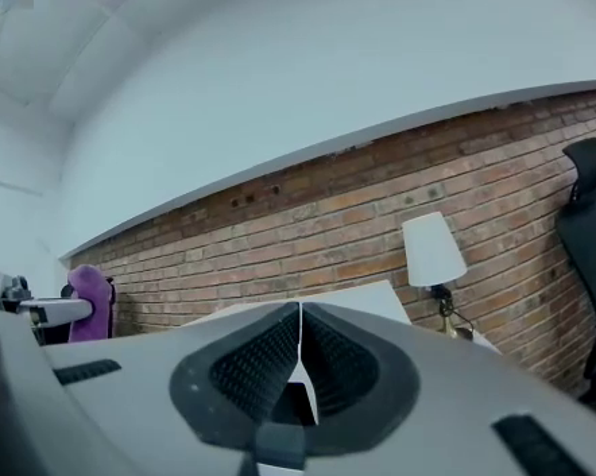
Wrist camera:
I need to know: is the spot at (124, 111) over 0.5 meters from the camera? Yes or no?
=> yes
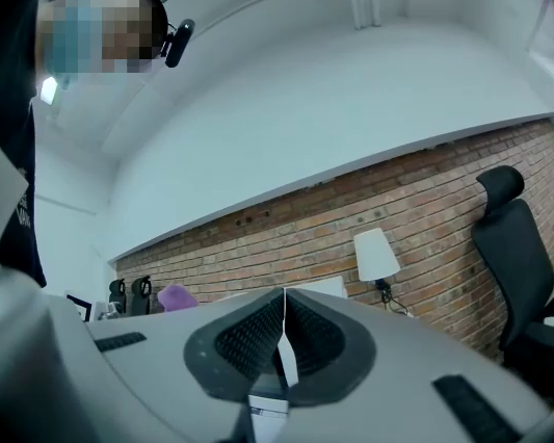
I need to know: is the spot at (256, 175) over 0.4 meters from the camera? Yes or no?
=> yes
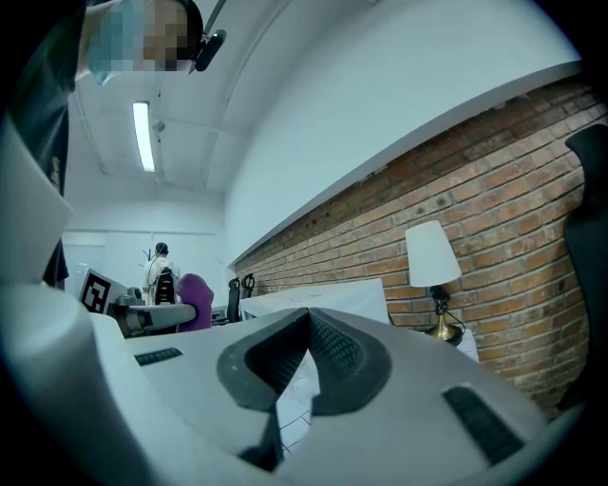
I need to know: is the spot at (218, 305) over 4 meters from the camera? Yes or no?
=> no
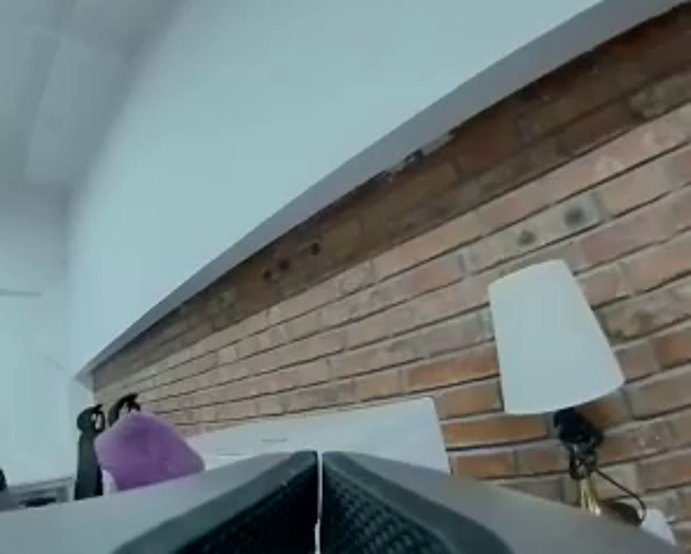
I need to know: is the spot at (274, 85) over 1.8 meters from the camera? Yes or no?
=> no
